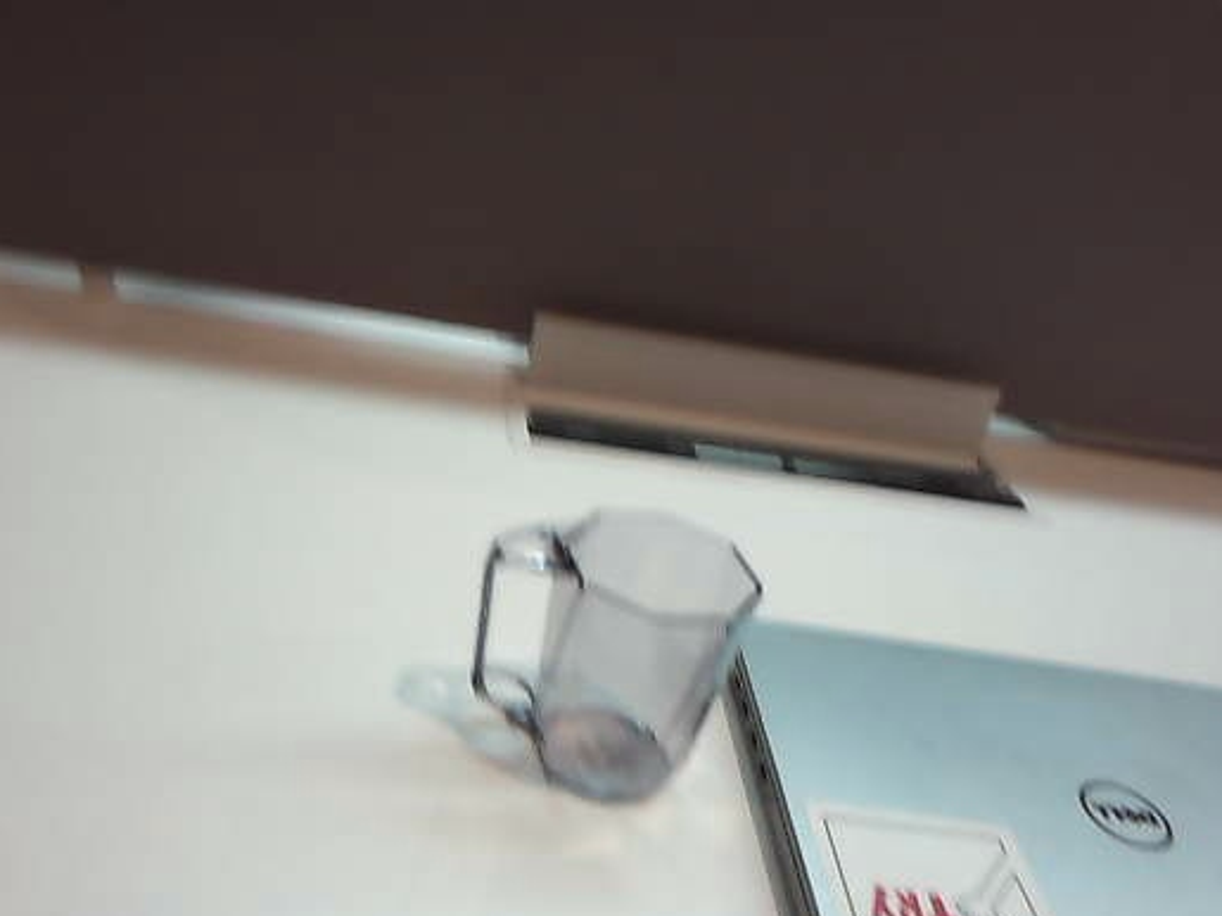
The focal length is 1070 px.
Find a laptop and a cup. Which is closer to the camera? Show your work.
Laptop: pixel (1028, 855), depth ≈ 44.6 cm
Cup: pixel (663, 670), depth ≈ 40.3 cm
Comparison: 40.3 < 44.6
Closer to the camera: cup
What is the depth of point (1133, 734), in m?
0.538
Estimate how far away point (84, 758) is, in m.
0.415
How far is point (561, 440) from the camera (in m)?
0.741
